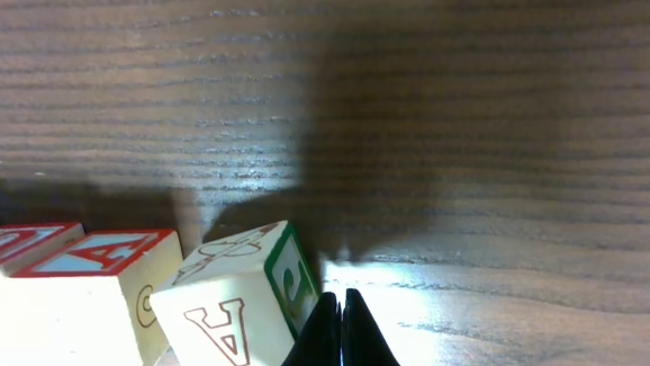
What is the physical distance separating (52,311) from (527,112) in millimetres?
129

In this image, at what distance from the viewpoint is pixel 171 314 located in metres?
0.085

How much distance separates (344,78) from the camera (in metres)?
0.096

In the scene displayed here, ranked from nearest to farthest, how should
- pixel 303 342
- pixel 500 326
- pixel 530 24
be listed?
pixel 303 342 → pixel 530 24 → pixel 500 326

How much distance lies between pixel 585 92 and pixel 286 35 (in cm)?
7.7

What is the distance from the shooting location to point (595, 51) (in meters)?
0.087

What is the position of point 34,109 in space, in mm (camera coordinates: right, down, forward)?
(-85, -21, 108)

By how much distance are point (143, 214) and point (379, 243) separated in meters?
0.073

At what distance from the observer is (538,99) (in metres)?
0.091

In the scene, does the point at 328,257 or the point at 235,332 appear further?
the point at 328,257

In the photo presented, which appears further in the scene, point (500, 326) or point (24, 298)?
point (500, 326)

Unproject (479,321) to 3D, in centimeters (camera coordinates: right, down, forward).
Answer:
(4.7, 4.2, 11.0)

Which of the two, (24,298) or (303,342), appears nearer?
(303,342)

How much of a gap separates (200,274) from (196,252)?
0.019m

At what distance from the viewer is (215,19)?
0.096 meters

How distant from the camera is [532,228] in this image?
0.100 metres

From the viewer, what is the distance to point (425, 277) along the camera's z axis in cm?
10.8

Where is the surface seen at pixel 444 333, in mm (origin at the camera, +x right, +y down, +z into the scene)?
(38, 47, 112)

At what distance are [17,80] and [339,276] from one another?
0.359ft

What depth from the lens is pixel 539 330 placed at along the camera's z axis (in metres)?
0.108

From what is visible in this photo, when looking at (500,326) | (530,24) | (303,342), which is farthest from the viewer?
(500,326)

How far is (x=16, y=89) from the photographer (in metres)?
0.107

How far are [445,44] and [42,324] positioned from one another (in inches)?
4.80
